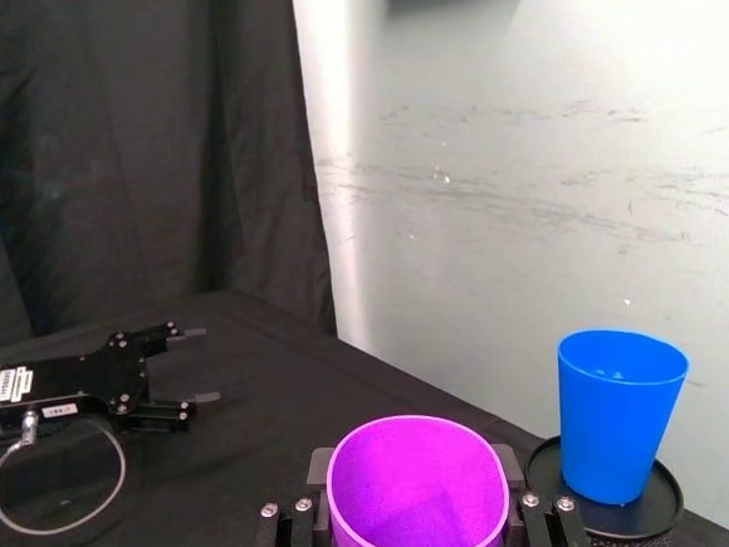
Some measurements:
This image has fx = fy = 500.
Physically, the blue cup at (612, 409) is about 9.4 centimetres in length.
